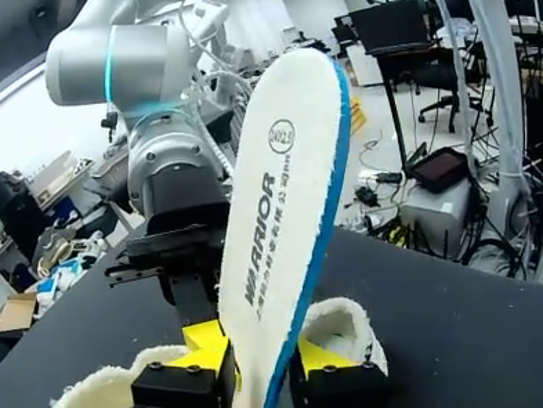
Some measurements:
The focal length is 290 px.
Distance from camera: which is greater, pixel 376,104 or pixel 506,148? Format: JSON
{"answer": "pixel 376,104"}
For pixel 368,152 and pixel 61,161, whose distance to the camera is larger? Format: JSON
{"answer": "pixel 61,161"}
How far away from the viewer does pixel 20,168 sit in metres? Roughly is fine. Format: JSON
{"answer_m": 3.0}
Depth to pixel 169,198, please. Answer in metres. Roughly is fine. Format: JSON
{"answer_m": 0.2}
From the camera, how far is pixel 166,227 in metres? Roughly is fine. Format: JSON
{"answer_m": 0.2}
